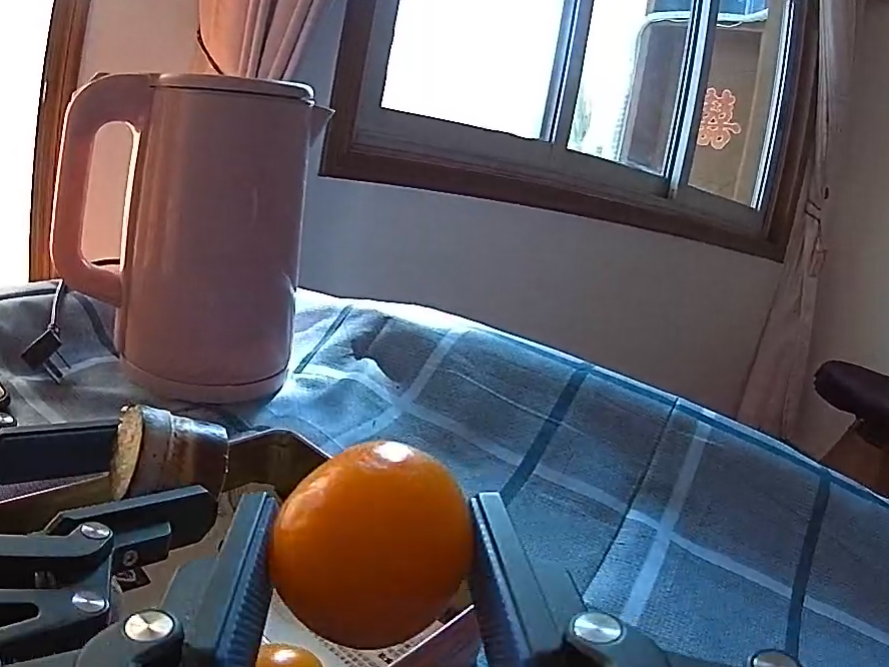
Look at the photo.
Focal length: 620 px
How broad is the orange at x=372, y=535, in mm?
38 millimetres
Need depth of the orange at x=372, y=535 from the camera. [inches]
3.9 inches
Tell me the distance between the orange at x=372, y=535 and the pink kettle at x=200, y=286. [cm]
34.6 centimetres
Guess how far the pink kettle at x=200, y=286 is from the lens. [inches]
16.4 inches
